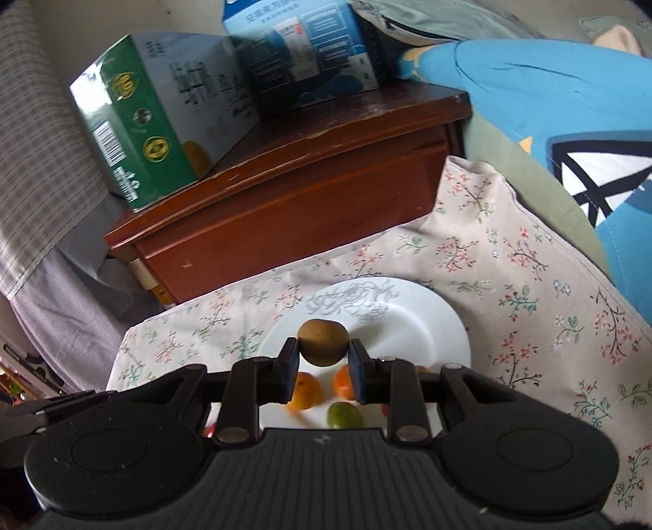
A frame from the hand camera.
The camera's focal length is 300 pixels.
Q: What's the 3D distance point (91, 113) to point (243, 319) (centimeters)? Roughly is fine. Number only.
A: 33
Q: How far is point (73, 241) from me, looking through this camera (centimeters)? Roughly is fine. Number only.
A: 46
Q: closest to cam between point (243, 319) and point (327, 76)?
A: point (243, 319)
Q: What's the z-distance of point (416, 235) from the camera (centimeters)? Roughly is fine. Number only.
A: 36
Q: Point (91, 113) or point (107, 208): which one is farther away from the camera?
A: point (107, 208)
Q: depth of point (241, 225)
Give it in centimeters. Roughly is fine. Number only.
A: 36
